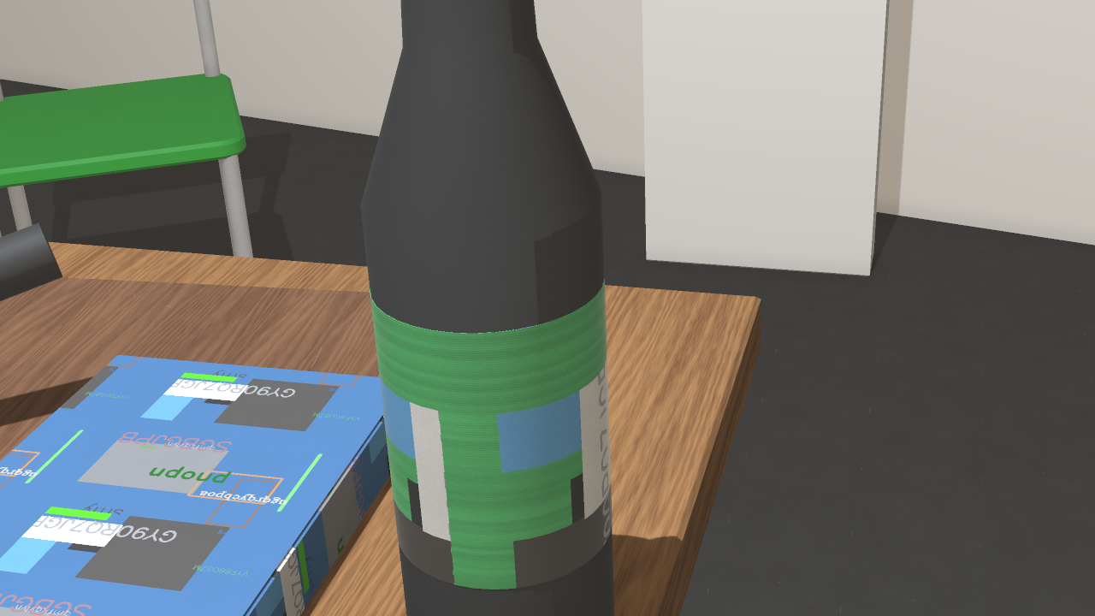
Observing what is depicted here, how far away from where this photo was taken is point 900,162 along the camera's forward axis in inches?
115.76

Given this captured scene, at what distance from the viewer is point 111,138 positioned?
2.248m

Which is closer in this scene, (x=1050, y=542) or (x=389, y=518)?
(x=389, y=518)

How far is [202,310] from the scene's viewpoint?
61.6 centimetres

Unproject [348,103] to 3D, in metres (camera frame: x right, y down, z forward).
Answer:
(-0.520, -0.535, 3.631)

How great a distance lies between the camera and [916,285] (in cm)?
267.6

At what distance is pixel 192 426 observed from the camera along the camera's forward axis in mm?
478

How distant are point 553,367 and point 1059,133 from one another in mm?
2641

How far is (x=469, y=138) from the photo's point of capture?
0.317m

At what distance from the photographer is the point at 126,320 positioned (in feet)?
2.003

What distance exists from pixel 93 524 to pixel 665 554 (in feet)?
0.583

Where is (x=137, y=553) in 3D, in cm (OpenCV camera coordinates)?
(-12.2, 7.3, 41.2)

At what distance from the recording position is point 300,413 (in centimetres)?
48.3

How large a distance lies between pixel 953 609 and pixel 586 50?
5.819 feet

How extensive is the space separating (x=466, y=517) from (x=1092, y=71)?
260.3 centimetres

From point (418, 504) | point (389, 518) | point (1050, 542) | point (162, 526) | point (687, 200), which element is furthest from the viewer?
point (687, 200)

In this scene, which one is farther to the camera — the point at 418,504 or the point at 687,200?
the point at 687,200

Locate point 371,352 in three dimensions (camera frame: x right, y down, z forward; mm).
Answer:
(-72, 18, 573)

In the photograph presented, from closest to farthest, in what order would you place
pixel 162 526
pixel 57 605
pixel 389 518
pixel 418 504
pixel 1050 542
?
1. pixel 418 504
2. pixel 57 605
3. pixel 162 526
4. pixel 389 518
5. pixel 1050 542

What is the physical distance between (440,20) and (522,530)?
130 millimetres

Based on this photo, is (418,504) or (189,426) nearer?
(418,504)

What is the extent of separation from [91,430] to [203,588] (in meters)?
0.108

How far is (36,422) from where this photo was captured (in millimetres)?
533
